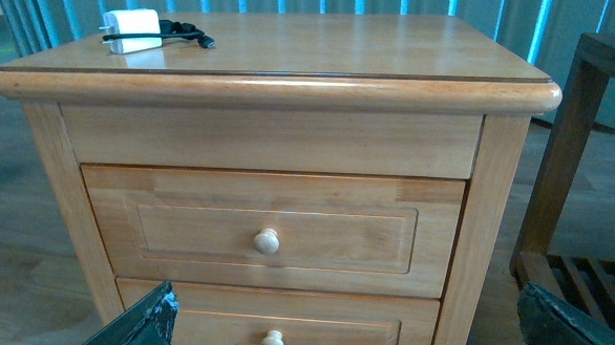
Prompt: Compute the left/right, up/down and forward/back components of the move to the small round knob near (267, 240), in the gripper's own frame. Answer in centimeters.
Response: 4.6 cm to the left; 17.2 cm down; 25.8 cm forward

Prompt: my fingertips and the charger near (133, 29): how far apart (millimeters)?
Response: 382 mm

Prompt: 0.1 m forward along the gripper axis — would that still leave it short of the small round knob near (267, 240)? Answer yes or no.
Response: yes

